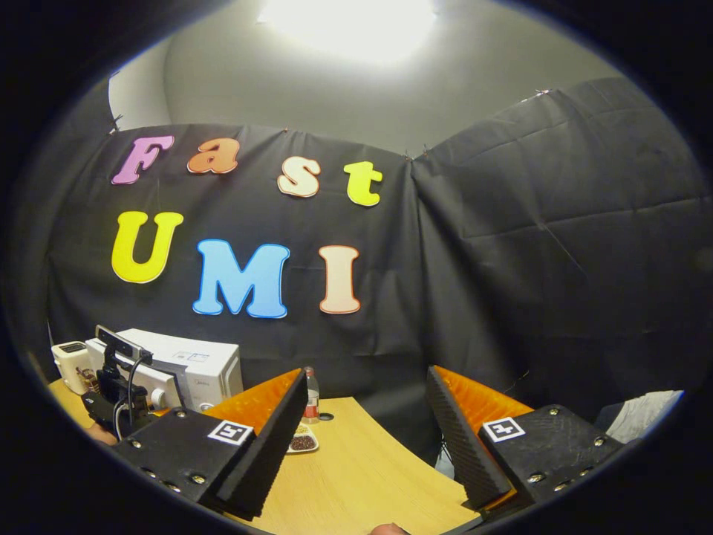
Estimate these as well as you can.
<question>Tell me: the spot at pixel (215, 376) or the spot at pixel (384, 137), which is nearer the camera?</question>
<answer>The closer one is the spot at pixel (215, 376).</answer>
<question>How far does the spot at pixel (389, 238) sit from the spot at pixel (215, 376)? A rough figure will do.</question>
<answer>I get 88 centimetres.</answer>
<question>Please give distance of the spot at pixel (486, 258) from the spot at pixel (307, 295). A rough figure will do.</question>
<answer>65 centimetres or so.</answer>
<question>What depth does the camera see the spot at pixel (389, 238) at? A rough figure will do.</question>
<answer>The depth is 103 centimetres.</answer>
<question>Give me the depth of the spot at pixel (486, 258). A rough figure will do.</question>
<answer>Roughly 71 centimetres from the viewpoint.</answer>
